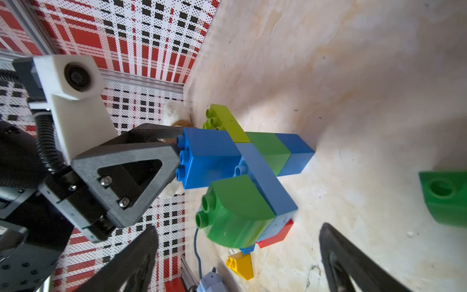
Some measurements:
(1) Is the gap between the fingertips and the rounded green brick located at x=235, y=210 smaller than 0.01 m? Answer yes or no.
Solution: No.
